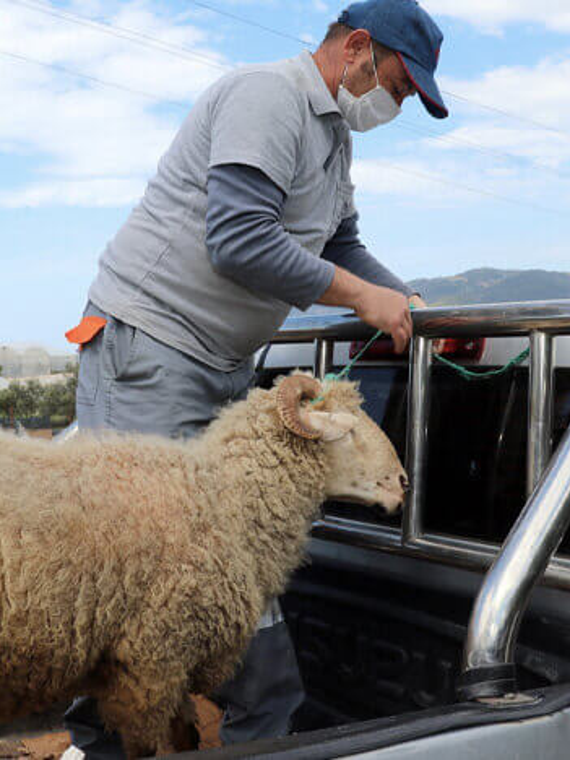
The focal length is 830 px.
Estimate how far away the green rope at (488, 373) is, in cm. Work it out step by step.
Endpoints: (434, 360), (529, 354)
Actual size ~ 30.0 cm
Apparent size = sqrt((529 - 434)**2 + (360 - 354)**2) = 95 px
Distance from the camera = focal length * actual size / apparent size = 830 * 30.0 / 95 = 262.1 cm
